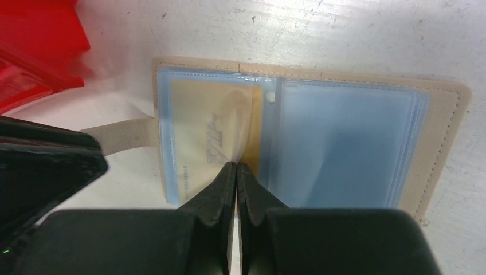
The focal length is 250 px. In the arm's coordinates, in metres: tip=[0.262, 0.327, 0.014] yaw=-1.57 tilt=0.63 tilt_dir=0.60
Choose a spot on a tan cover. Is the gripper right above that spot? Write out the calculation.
Tan cover: at (449, 94)
Going straight down, the gripper lands at: (239, 164)
Error right in the picture ≈ 0.095 m
Error up in the picture ≈ 0.050 m
Picture right, in the arm's axes = (cos(yaw), sin(yaw)) = (cos(-1.57), sin(-1.57)) = (0.001, -1.000)
Picture up, in the arm's axes = (-sin(yaw), cos(yaw)) = (1.000, 0.001)
Move = error right × picture right + error up × picture up = 0.095 × (0.001, -1.000) + 0.050 × (1.000, 0.001) = (0.050, -0.095) m
Target = tip + move = (0.262, 0.327) + (0.050, -0.095) = (0.312, 0.232) m
Distance to move = √(0.050² + (-0.095)²) = 0.107 m
Lined up (within 0.02 m)? 0.107 ≥ 0.02, so no
